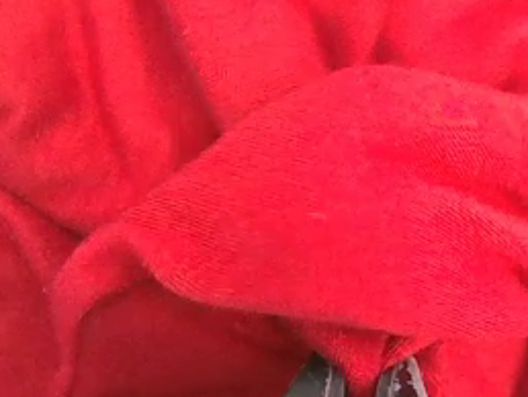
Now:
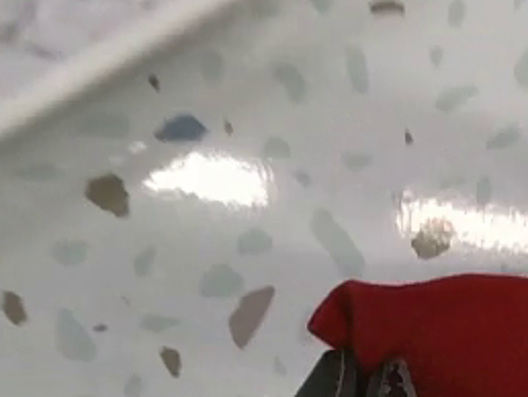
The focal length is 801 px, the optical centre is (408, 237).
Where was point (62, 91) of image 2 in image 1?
out of view
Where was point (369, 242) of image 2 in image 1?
out of view
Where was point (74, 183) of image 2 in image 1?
out of view
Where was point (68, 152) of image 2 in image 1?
out of view
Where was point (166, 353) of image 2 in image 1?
out of view
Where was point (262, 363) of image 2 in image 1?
out of view
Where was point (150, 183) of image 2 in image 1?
out of view
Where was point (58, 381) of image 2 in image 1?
out of view
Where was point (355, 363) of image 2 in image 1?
on the gripper
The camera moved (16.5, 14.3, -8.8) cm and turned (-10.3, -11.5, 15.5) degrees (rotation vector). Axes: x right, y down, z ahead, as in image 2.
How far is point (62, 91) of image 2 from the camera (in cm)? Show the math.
Same point in image 1: out of view, so can't triangulate
Depth by eye ≈ 23.0 cm
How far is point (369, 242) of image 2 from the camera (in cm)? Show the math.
Same point in image 1: out of view, so can't triangulate
Depth by eye ≈ 32.4 cm
